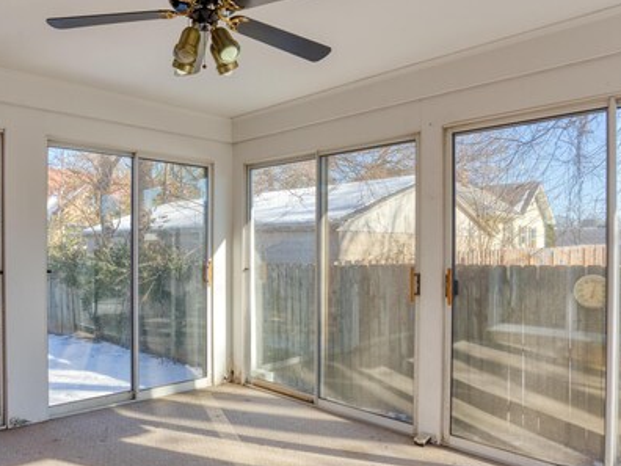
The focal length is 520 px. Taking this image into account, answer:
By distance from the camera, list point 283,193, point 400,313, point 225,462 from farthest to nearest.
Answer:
point 283,193
point 400,313
point 225,462

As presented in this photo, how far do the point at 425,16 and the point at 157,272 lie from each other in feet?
9.36

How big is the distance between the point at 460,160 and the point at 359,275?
3.65 ft

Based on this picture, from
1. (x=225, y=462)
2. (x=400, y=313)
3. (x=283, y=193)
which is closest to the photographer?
(x=225, y=462)

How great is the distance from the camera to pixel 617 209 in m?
2.86

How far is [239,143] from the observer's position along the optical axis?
191 inches

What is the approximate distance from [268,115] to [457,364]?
2529mm

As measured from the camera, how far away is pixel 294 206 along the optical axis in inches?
176

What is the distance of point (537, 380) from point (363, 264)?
1.40m

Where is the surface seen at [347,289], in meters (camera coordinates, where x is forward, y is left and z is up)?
(4.09, -0.28, -0.44)

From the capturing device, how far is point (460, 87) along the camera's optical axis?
336cm

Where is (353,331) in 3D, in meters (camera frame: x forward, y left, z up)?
(4.04, -0.32, -0.76)

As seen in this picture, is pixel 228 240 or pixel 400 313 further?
pixel 228 240

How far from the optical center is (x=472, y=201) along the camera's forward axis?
3.43 meters

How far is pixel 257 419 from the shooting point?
12.5 feet

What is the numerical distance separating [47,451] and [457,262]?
9.36ft

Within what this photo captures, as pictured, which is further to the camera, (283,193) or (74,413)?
(283,193)

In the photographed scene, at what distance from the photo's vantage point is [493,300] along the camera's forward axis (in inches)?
130

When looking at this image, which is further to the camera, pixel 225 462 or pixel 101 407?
pixel 101 407

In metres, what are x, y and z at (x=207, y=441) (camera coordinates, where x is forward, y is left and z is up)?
(3.34, 0.68, -1.37)

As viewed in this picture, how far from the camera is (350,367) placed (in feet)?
13.3

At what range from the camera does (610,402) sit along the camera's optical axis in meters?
2.85

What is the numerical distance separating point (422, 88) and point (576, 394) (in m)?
2.05
